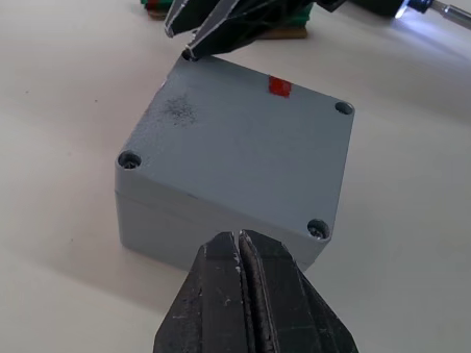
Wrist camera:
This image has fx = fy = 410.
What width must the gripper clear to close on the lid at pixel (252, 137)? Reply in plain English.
7.4 centimeters
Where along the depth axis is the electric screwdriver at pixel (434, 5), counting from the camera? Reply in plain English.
Somewhere near 28.7 centimeters.
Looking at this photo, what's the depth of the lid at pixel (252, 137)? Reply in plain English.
Maybe 14.6 centimeters.
